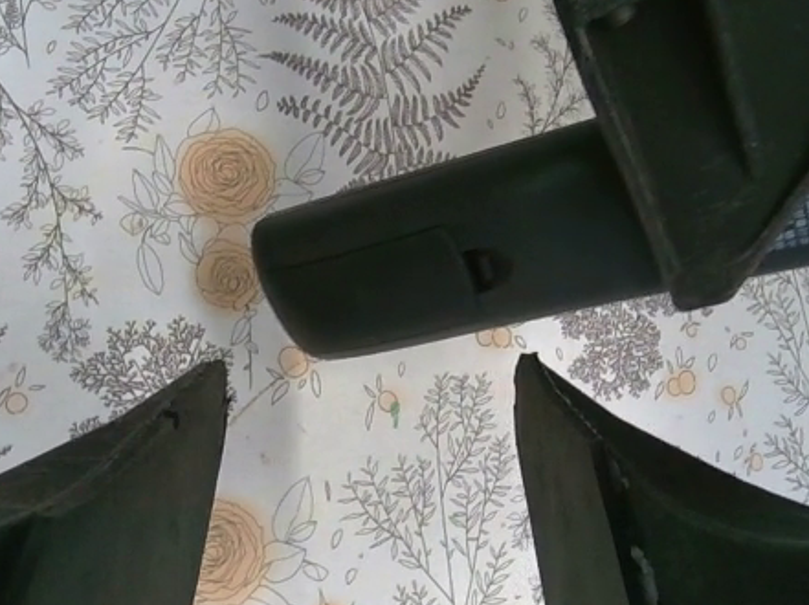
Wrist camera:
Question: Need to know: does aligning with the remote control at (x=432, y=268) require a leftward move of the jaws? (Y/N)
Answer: N

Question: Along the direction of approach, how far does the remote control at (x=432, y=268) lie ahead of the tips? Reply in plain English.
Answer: Along where the gripper points, the separation between its tips and the remote control at (x=432, y=268) is 1.4 inches.

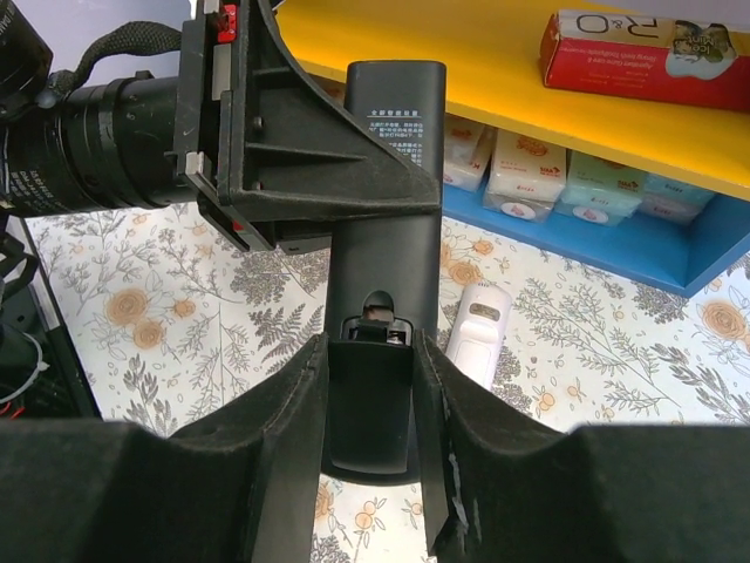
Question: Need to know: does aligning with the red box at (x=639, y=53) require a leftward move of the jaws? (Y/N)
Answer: N

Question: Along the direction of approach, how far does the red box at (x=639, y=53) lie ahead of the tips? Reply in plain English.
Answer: Along where the gripper points, the separation between its tips and the red box at (x=639, y=53) is 11.1 inches.

